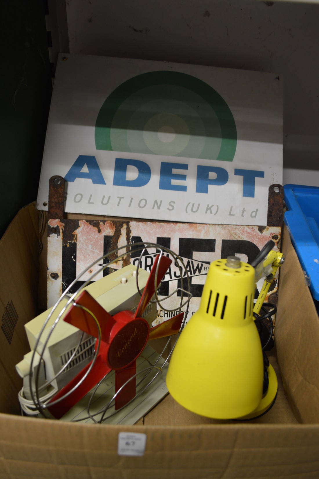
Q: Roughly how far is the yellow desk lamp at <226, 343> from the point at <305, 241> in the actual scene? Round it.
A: The distance is about 32 centimetres.
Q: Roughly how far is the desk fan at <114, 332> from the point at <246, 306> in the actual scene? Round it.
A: The distance is about 18 centimetres.
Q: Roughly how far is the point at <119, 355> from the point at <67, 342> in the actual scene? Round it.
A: The distance is about 8 centimetres.
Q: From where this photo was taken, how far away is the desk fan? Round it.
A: About 51 centimetres.
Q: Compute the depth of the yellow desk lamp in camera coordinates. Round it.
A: The depth is 47 centimetres.
